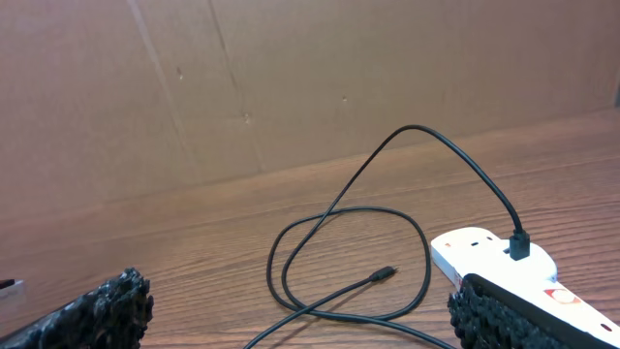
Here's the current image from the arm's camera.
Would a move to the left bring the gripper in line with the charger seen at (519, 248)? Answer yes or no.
No
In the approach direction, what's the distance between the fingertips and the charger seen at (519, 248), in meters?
0.121
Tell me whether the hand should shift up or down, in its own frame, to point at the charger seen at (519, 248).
down
